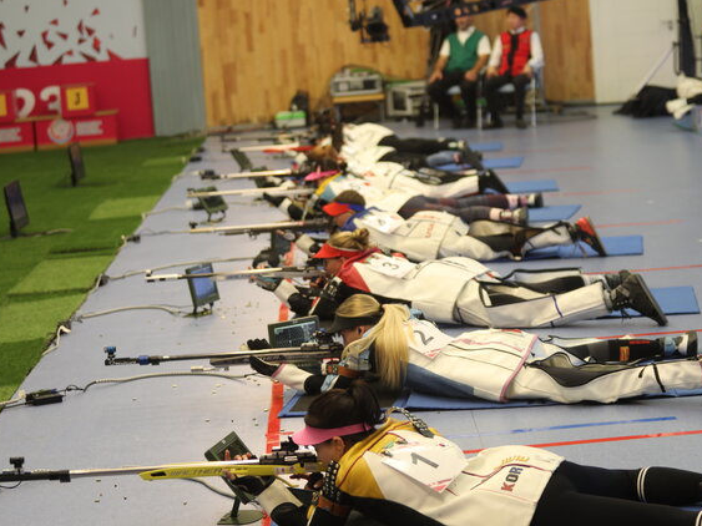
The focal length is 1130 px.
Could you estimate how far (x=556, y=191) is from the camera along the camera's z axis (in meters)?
12.1

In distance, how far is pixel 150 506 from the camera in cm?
500

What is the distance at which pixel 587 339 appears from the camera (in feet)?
20.5

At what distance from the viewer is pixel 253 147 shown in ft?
50.6

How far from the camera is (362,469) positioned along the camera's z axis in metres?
4.15

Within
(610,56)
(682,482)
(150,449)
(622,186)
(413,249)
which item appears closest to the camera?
(682,482)

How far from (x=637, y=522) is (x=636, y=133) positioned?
12627 millimetres

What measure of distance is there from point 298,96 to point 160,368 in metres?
14.2

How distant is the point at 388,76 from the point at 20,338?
14.0 m

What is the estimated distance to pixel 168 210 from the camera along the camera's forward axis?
13.1 m

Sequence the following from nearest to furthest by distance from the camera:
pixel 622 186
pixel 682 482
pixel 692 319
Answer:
pixel 682 482 → pixel 692 319 → pixel 622 186

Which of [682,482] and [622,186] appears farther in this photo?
[622,186]

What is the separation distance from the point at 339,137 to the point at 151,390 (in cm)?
646

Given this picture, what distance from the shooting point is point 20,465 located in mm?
4781

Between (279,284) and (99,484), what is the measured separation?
8.07ft

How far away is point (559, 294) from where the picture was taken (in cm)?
696

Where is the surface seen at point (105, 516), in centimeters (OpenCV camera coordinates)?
(-107, 110, 493)

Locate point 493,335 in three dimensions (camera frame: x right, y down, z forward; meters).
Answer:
(0.74, 0.38, 5.87)

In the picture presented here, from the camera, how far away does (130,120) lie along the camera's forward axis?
2155 cm

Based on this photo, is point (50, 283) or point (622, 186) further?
point (622, 186)

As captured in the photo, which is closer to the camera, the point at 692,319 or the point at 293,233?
the point at 692,319

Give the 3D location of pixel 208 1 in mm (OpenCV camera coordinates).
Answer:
(-2656, -4887, 21290)

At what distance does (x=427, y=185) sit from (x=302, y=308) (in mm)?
3907
